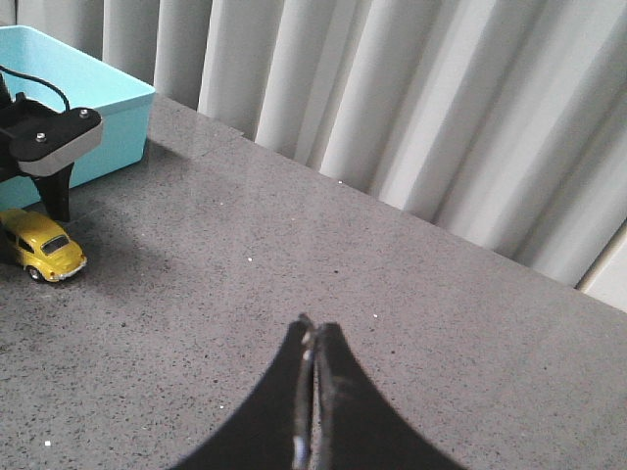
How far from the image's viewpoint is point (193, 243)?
0.546m

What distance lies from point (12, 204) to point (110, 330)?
190 millimetres

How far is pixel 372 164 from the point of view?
75.3 centimetres

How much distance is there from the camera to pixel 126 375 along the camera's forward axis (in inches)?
15.42

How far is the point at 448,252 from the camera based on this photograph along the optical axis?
0.667 m

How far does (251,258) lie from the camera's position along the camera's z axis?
1.802 ft

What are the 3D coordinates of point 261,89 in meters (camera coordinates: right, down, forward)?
(-0.093, -0.222, 0.790)

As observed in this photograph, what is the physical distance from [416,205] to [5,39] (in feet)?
2.022

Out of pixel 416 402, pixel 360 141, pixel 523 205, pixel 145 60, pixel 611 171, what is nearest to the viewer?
pixel 416 402

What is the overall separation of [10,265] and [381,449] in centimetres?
48.8

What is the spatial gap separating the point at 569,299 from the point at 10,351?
25.07 inches

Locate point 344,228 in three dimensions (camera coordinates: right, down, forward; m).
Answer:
(0.037, 0.005, 0.650)

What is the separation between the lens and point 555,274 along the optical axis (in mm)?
690

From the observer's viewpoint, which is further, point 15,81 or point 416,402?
point 15,81

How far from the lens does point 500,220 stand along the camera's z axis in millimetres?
682

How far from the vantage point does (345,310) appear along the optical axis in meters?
0.520

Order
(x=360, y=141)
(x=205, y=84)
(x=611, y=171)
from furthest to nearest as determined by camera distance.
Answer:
(x=205, y=84)
(x=360, y=141)
(x=611, y=171)

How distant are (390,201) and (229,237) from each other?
286 millimetres

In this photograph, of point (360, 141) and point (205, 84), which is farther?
point (205, 84)

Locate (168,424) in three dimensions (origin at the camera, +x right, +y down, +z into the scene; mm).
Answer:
(-114, 152, 368)

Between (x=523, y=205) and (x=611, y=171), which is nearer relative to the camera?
(x=611, y=171)

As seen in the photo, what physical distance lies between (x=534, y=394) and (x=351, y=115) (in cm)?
43.0

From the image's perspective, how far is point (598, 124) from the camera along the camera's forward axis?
607 millimetres
